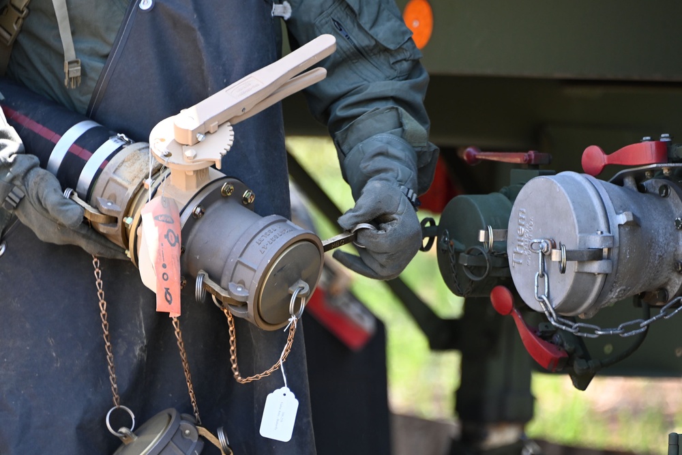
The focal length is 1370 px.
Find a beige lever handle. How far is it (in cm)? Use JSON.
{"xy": [247, 92], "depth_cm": 173.1}
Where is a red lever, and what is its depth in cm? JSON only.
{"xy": [625, 156], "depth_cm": 185.8}
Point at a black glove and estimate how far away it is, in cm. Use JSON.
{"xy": [382, 207], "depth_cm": 186.8}
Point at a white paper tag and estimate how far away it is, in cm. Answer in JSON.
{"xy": [279, 415], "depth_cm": 191.5}
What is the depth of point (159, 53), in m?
1.931
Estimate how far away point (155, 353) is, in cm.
197.1
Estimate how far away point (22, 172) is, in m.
1.801
